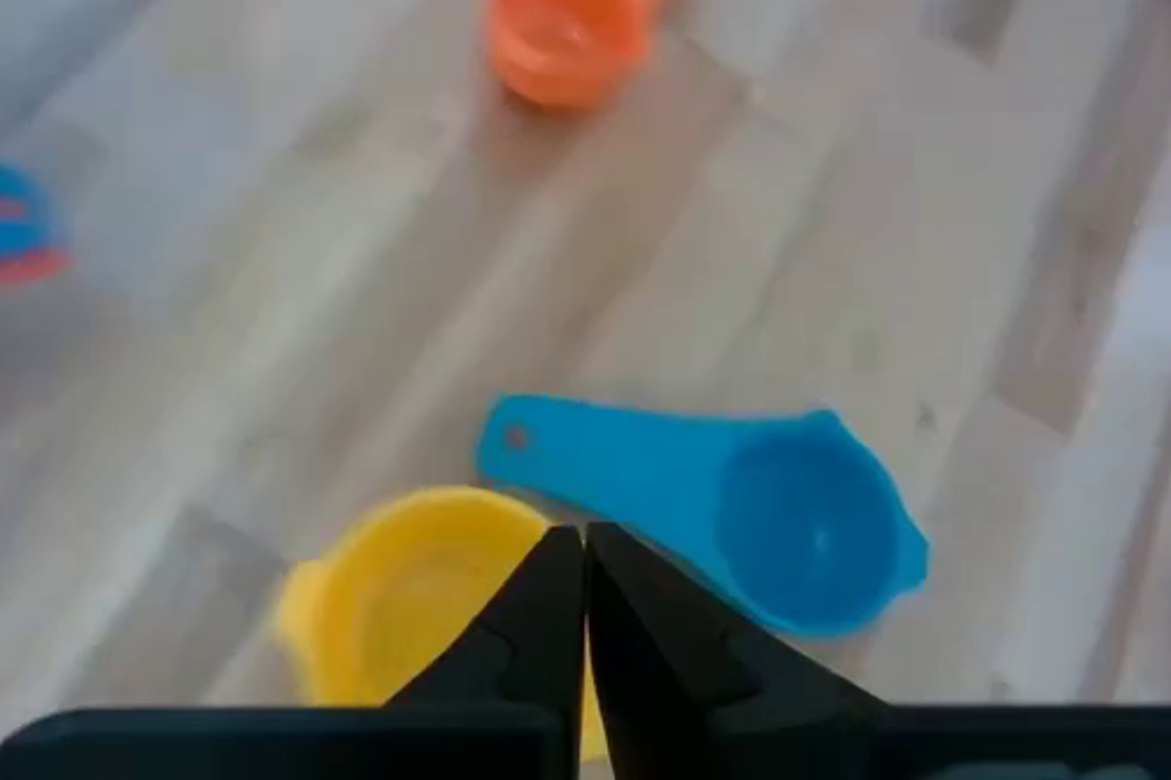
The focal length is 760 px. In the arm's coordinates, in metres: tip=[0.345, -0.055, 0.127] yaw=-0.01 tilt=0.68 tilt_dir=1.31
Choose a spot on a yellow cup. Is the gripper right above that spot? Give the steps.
Yellow cup: at (382, 601)
Where the gripper would land: (463, 617)
Gap right in the picture ≈ -0.025 m
Gap up in the picture ≈ 0.005 m
Picture right, in the arm's axes = (cos(yaw), sin(yaw)) = (cos(-0.01), sin(-0.01)) = (1.000, -0.010)
Picture up, in the arm's axes = (-sin(yaw), cos(yaw)) = (0.010, 1.000)
Move = gap right × picture right + gap up × picture up = -0.025 × (1.000, -0.010) + 0.005 × (0.010, 1.000) = (-0.025, 0.005) m
Goal = tip + move = (0.345, -0.055) + (-0.025, 0.005) = (0.320, -0.050) m
Length of the move = √((-0.025)² + 0.005²) = 0.025 m
Lined up (within 0.02 m)? 0.025 ≥ 0.02, so no
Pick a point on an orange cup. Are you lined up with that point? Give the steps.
Orange cup: at (569, 45)
Where the gripper would land: (463, 617)
Gap right in the picture ≈ 0.034 m
Gap up in the picture ≈ 0.204 m
Picture right, in the arm's axes = (cos(yaw), sin(yaw)) = (cos(-0.01), sin(-0.01)) = (1.000, -0.010)
Picture up, in the arm's axes = (-sin(yaw), cos(yaw)) = (0.010, 1.000)
Move = gap right × picture right + gap up × picture up = 0.034 × (1.000, -0.010) + 0.204 × (0.010, 1.000) = (0.036, 0.204) m
Goal = tip + move = (0.345, -0.055) + (0.036, 0.204) = (0.381, 0.149) m
Length of the move = √(0.036² + 0.204²) = 0.207 m
Lined up (within 0.02 m)? 0.207 ≥ 0.02, so no
